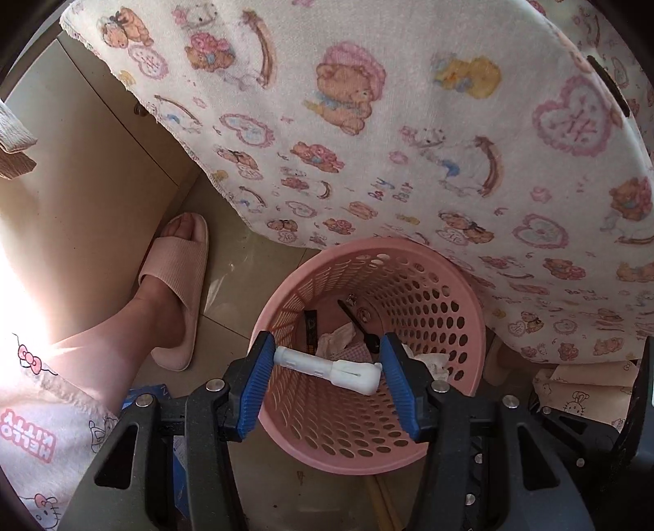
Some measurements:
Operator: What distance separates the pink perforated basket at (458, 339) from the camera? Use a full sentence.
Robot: The depth of the pink perforated basket at (458, 339) is 26.1 cm.
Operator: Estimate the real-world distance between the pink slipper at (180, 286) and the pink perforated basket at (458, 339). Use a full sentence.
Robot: The straight-line distance between the pink slipper at (180, 286) and the pink perforated basket at (458, 339) is 39.2 cm.
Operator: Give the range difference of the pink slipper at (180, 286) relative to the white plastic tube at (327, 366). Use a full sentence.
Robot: With the white plastic tube at (327, 366) set to zero depth, the pink slipper at (180, 286) sits at 21.8 cm.
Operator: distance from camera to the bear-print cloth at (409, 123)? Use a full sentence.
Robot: The bear-print cloth at (409, 123) is at a depth of 7.4 cm.
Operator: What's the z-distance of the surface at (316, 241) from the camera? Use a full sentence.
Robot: The range from the camera to the surface at (316, 241) is 31.2 cm.
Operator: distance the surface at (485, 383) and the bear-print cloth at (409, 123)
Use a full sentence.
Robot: The direct distance between the surface at (485, 383) and the bear-print cloth at (409, 123) works out to 55.9 cm.
